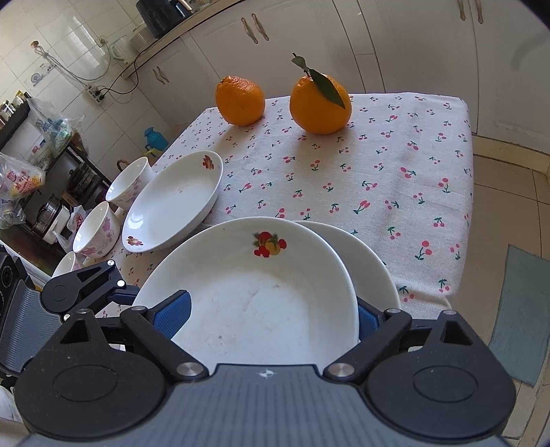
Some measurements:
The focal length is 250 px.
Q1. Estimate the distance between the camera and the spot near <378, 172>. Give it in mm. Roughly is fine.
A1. about 243mm

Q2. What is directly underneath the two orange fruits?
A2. A light cloth with a small floral or fruit pattern is underneath them.

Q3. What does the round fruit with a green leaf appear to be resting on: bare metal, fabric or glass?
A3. It appears to be resting on fabric.

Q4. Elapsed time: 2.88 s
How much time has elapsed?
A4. 2.88 seconds

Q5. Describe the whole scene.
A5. A black gripper is holding a white dish with a small fruit decoration over a patterned cloth. Other white dishes, some cups and two orange fruits are also on the cloth. Pale cabinets and a tiled wall can be seen in the background.

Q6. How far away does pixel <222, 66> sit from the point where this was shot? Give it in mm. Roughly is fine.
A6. about 1097mm

